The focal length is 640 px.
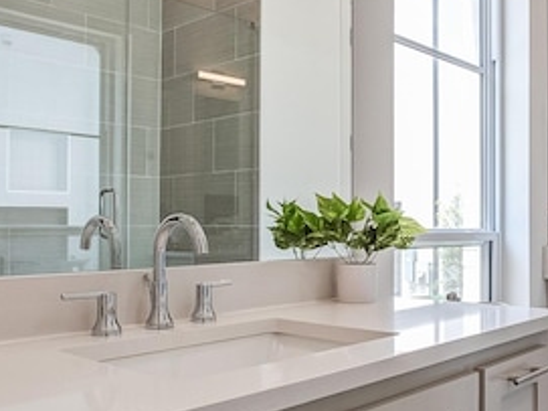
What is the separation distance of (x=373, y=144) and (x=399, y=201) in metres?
0.36

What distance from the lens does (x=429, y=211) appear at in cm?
226

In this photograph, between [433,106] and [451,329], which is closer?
[451,329]

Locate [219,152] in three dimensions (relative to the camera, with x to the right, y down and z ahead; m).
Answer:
(-0.12, -0.12, 1.57)

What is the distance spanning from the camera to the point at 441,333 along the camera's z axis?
1.14 m

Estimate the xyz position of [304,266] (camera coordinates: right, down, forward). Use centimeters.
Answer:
(8, 16, 165)

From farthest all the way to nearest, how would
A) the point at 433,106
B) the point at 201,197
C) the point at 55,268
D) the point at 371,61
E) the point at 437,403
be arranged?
the point at 433,106 → the point at 371,61 → the point at 201,197 → the point at 55,268 → the point at 437,403

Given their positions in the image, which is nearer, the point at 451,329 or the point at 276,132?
the point at 451,329

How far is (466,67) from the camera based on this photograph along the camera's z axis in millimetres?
2476

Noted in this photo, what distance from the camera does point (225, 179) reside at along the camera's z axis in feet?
5.18

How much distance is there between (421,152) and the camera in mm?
2246

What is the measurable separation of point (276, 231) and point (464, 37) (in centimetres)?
135

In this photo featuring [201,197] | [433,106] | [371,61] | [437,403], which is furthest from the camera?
[433,106]

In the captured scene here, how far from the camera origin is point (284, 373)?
2.87 feet

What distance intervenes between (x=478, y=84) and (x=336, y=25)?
3.33 feet

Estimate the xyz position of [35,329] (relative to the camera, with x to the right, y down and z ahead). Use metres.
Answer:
(-0.41, 0.22, 1.19)

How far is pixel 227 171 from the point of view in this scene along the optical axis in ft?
5.20

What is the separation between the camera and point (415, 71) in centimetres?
225

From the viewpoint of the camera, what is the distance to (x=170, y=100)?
1.48 metres

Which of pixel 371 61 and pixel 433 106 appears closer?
pixel 371 61

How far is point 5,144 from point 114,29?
0.34 meters

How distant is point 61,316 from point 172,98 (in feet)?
1.75

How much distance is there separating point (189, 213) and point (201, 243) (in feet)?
0.69
